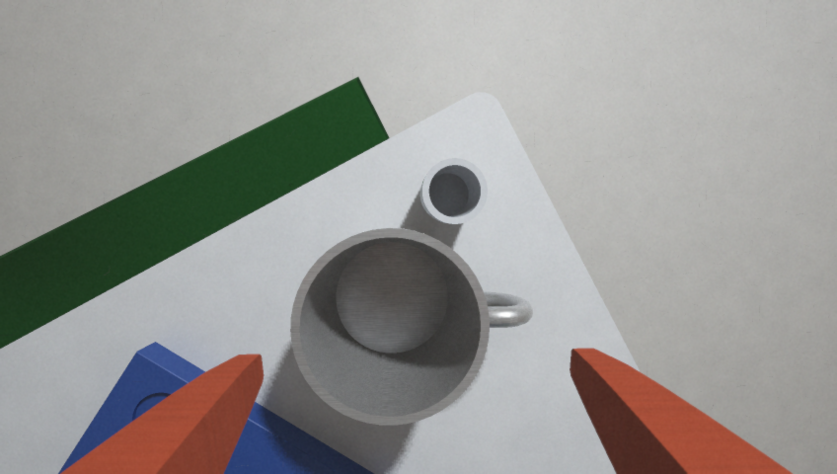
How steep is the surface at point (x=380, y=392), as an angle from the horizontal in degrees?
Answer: 87
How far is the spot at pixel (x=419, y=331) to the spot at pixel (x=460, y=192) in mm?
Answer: 88
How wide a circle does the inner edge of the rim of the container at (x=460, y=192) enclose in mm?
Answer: 27
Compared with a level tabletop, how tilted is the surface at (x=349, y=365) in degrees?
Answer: 85
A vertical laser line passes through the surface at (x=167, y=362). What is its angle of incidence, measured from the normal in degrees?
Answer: 89
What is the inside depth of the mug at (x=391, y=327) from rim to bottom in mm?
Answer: 75
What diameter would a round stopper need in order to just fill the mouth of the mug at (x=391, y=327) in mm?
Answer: 81
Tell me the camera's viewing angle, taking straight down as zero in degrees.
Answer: 4
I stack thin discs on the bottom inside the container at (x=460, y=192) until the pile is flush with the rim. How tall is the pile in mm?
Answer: 35
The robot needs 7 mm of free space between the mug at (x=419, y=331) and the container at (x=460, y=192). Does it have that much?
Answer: yes
